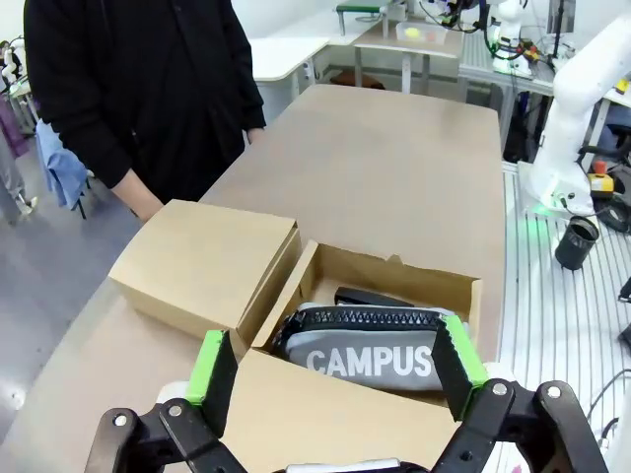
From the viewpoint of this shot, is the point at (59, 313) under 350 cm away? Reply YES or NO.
YES
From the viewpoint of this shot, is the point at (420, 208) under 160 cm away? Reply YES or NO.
YES
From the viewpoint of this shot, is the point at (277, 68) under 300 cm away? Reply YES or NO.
YES
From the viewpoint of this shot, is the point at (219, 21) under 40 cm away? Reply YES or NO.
NO
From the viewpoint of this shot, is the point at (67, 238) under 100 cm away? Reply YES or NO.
NO
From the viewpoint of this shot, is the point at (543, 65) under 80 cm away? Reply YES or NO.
NO
